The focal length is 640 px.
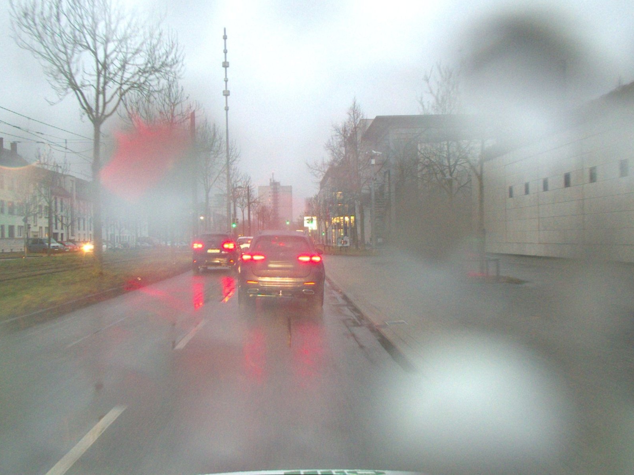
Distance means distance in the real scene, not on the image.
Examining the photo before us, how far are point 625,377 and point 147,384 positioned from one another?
16.0ft

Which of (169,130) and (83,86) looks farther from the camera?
(169,130)

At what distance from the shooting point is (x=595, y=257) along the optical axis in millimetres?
26314

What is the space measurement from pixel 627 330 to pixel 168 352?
20.9 ft

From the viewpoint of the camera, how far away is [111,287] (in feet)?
55.3

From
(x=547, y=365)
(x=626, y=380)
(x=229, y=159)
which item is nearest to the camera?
(x=626, y=380)

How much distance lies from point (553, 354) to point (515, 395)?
6.48 ft

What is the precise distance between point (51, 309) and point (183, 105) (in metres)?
21.8

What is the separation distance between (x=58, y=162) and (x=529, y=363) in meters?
44.0

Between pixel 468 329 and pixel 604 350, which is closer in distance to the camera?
pixel 604 350

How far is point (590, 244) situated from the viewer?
87.8ft

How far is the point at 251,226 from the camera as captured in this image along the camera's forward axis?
12.9m

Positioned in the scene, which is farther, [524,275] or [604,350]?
[524,275]

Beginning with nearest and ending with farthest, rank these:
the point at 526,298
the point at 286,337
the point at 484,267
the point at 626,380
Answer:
the point at 626,380 < the point at 286,337 < the point at 526,298 < the point at 484,267

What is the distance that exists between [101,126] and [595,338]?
15538 millimetres

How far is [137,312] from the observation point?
1260 cm

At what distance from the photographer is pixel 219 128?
4534 centimetres

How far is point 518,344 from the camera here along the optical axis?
8459mm

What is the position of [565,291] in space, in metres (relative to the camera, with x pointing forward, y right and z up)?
(14.67, 5.64, -1.16)

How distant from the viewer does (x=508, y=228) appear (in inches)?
1446

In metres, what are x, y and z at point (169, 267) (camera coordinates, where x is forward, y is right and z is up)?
(26.33, -6.11, -1.20)

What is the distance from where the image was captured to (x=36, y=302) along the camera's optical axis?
40.1 ft

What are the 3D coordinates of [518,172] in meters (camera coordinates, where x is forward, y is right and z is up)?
(34.75, 10.86, 3.34)
